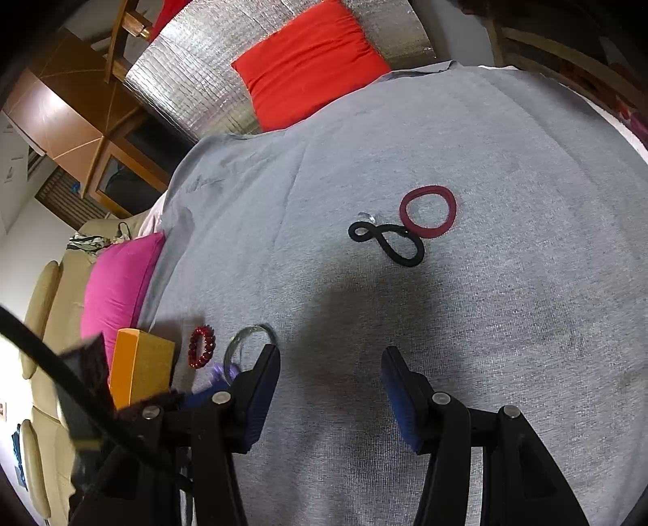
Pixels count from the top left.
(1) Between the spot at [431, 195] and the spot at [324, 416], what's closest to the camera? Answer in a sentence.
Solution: Comparing the spot at [431, 195] with the spot at [324, 416], the nearer to the camera is the spot at [324, 416].
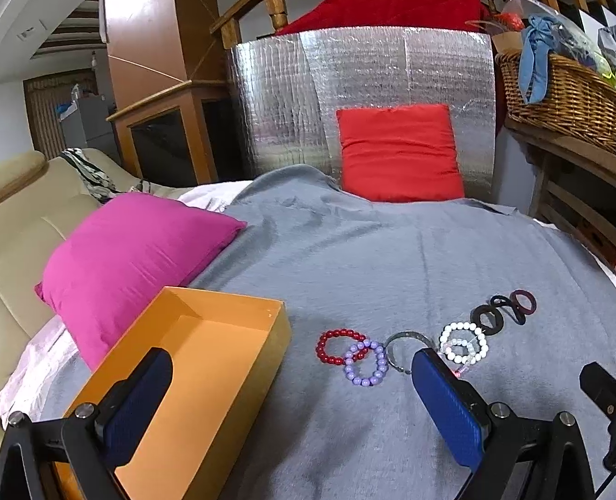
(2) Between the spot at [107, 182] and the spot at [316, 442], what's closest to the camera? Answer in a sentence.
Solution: Comparing the spot at [107, 182] with the spot at [316, 442], the nearer to the camera is the spot at [316, 442].
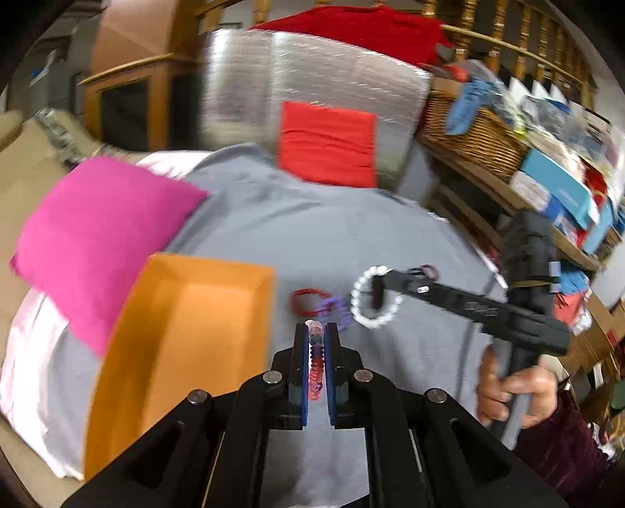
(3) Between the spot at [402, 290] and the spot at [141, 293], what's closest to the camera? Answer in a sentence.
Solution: Comparing the spot at [402, 290] with the spot at [141, 293], the nearer to the camera is the spot at [402, 290].
